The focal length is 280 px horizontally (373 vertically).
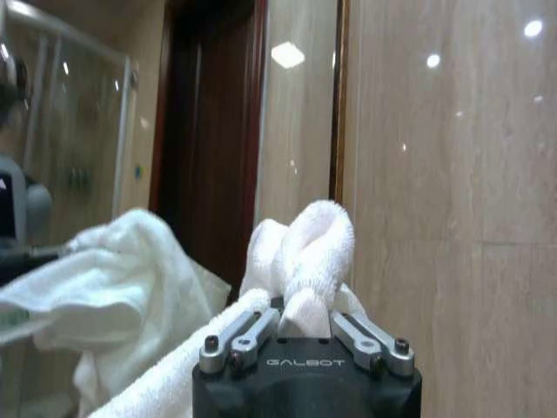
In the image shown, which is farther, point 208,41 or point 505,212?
point 208,41

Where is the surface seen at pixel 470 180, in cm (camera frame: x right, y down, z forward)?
(38.4, -5.2, 57.0)

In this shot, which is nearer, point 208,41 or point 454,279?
point 454,279

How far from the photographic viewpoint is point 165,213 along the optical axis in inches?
60.64

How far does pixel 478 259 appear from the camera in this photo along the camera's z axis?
1.786 feet

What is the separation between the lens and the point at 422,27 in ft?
2.208

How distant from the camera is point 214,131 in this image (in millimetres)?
1361

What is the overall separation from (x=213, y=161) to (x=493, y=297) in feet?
3.707

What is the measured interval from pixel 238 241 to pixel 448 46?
828 millimetres

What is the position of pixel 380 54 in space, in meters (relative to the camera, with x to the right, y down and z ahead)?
(0.262, -0.316, 0.740)

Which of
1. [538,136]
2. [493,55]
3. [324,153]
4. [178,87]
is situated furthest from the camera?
[178,87]

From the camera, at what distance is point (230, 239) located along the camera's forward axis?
3.875 feet

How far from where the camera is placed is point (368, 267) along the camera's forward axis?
69.1 centimetres

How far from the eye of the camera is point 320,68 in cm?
85.5

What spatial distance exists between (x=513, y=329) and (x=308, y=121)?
0.614 meters

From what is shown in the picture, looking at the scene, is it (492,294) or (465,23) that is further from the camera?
(465,23)

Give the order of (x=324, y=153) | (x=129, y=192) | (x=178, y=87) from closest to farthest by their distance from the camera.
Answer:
(x=324, y=153) → (x=178, y=87) → (x=129, y=192)

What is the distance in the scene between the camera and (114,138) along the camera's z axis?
201.3 centimetres

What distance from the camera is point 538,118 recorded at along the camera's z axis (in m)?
0.510

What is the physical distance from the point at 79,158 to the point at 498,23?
246.3cm

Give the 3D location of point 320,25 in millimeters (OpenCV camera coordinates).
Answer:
(121, -436, 866)

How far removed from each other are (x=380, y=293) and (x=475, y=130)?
328mm

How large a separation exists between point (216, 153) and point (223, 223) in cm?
26.4
